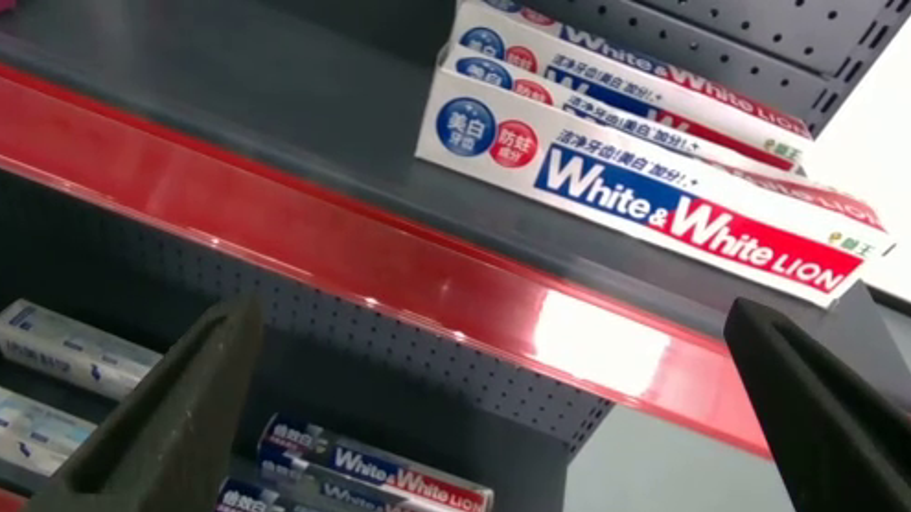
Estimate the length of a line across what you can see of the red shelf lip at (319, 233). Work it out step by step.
Real span ~ 4.0 cm
Opposite edges: (301, 280), (335, 193)
Apparent span = sqrt((335 - 301)**2 + (280 - 193)**2) = 93 px
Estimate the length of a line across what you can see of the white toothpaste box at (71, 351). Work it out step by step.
Real span ~ 5.7 cm
Opposite edges: (61, 378), (82, 325)
Apparent span = sqrt((82 - 61)**2 + (378 - 325)**2) = 57 px
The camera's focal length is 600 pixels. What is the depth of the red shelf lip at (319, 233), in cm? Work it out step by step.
Depth = focal length * real span / apparent span = 600 * 4.0 / 93 = 25.8 cm
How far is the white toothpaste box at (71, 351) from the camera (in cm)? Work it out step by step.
Depth = focal length * real span / apparent span = 600 * 5.7 / 57 = 60.0 cm
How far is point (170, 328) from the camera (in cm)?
69.0
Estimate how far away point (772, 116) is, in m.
0.34
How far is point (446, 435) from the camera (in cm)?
68.4
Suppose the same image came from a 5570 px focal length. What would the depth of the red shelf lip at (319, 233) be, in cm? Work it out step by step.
Depth = focal length * real span / apparent span = 5570 * 4.0 / 93 = 239.6 cm
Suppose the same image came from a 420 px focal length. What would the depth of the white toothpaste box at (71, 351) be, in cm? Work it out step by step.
Depth = focal length * real span / apparent span = 420 * 5.7 / 57 = 42.0 cm
